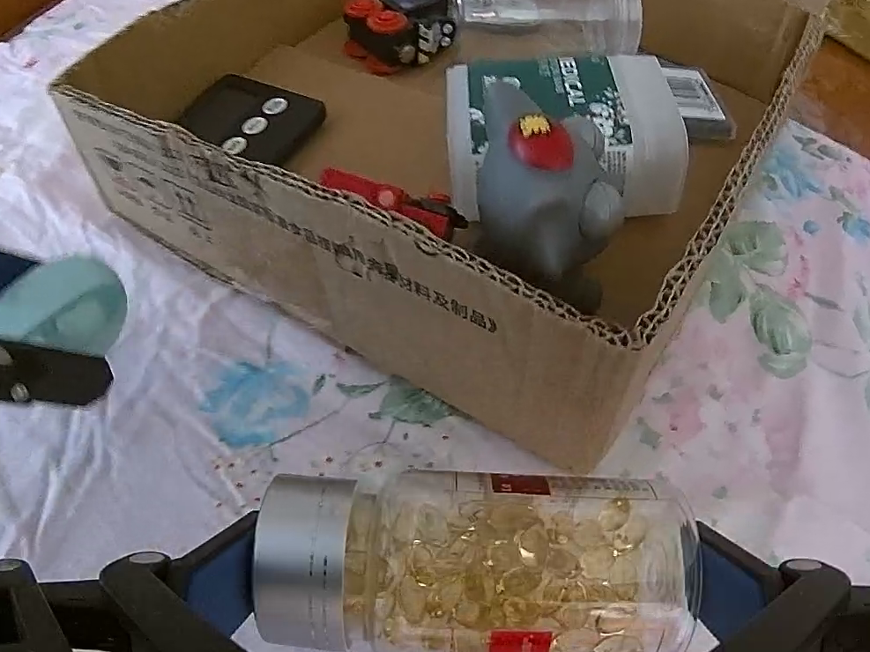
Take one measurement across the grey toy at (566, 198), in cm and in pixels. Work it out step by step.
True span ≈ 4.1 cm
Edges: (477, 190), (621, 203)
Apparent span = sqrt((621 - 477)^2 + (203 - 190)^2) = 145 px
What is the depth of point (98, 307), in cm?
18.4
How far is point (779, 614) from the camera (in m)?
0.074
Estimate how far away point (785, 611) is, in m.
0.075
